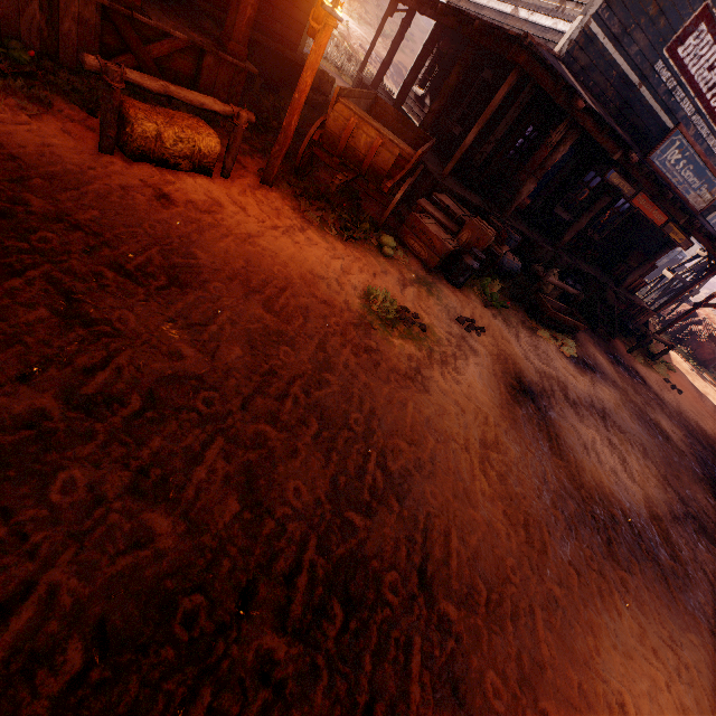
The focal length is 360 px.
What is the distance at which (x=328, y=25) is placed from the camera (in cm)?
449

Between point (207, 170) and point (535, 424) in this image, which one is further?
point (535, 424)

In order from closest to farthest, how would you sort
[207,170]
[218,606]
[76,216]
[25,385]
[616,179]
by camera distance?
1. [218,606]
2. [25,385]
3. [76,216]
4. [207,170]
5. [616,179]

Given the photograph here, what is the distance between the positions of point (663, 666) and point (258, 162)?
335 inches

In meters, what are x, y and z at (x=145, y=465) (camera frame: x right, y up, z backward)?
(-1.37, -0.70, -2.32)

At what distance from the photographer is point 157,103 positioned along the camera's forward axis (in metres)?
5.68

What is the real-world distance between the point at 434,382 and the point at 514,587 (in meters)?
2.32

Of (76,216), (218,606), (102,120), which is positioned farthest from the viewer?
(102,120)

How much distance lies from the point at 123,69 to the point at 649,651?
8.04 metres

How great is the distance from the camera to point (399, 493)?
10.6 feet

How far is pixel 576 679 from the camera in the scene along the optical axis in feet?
9.66

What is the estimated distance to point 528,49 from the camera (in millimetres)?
7020

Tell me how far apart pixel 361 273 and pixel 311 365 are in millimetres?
2399

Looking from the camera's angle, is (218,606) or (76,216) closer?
(218,606)

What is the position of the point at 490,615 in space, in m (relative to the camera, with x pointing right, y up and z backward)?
(1.08, -2.10, -2.92)

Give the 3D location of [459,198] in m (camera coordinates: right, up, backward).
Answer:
(2.53, 3.98, -8.93)

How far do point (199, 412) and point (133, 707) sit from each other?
163 centimetres

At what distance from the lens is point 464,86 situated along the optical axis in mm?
11422

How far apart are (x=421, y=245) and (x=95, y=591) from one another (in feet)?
22.4

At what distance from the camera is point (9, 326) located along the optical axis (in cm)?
242

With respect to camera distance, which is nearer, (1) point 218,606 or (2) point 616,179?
(1) point 218,606

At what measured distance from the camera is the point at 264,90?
30.9 ft

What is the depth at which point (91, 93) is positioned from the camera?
4637mm
